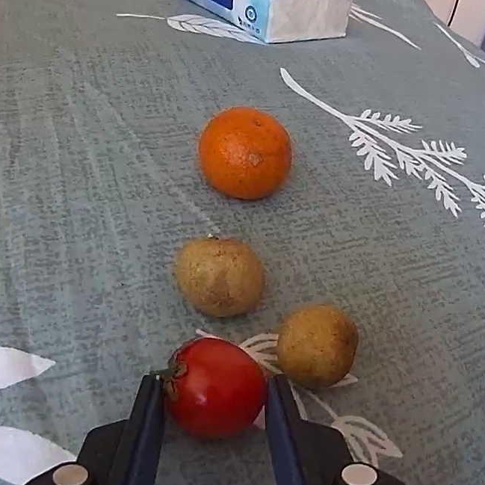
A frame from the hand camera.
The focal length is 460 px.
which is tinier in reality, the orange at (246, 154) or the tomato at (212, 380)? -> the tomato
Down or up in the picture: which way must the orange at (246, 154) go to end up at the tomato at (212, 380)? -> down
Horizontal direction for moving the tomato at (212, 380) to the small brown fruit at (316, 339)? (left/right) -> right
